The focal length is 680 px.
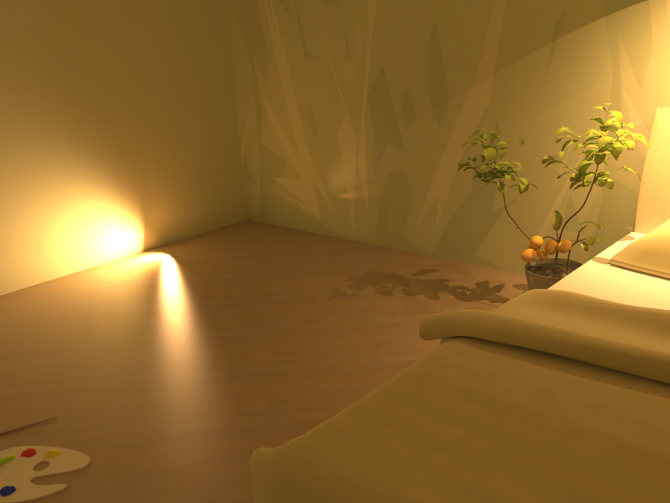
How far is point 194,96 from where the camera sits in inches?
178

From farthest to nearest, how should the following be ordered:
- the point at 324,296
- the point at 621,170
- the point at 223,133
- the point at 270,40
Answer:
1. the point at 223,133
2. the point at 270,40
3. the point at 324,296
4. the point at 621,170

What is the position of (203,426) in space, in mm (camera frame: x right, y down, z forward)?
(-458, 608, 2386)

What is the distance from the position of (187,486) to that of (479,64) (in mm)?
2457

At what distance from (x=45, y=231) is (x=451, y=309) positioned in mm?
2332

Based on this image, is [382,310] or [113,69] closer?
[382,310]

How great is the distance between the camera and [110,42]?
404cm

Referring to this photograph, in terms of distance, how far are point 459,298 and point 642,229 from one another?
0.89m

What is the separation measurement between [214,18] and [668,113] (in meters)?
2.93

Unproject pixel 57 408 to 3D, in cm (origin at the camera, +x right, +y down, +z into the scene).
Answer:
(-103, 58, 257)

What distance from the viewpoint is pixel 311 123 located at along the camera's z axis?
4349 millimetres

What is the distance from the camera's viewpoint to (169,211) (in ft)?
14.8

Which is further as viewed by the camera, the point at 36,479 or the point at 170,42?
the point at 170,42

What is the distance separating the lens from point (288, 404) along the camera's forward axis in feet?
8.16

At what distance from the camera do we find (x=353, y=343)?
2.94 m

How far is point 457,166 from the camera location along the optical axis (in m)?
3.70

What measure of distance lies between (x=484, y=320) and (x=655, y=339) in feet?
1.55

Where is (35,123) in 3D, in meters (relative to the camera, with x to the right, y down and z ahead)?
(-1.63, -0.70, 3.79)

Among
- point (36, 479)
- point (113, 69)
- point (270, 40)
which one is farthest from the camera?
point (270, 40)

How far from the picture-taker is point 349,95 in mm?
4080

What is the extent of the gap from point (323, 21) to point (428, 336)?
2.63m

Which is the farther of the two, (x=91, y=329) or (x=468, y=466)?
(x=91, y=329)

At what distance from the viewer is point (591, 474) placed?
1329 mm
